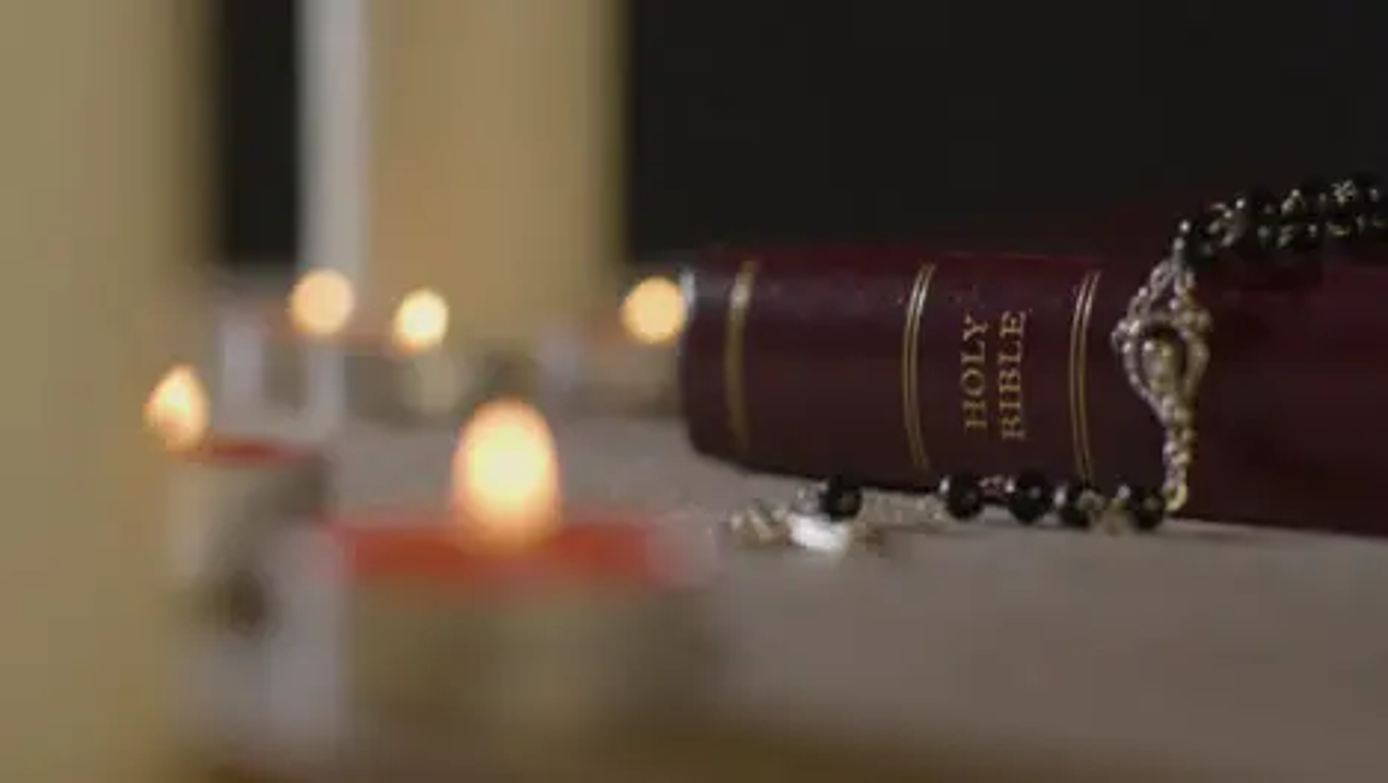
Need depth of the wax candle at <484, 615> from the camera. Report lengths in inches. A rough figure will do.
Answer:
13 inches
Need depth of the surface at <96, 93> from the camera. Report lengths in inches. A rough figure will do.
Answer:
12 inches
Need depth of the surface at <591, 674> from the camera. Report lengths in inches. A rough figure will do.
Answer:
13 inches
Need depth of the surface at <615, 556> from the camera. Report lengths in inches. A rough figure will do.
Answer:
14 inches
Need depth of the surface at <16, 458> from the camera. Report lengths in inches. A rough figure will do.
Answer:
13 inches
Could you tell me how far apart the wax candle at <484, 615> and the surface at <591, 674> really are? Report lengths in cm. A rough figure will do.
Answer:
1 centimeter
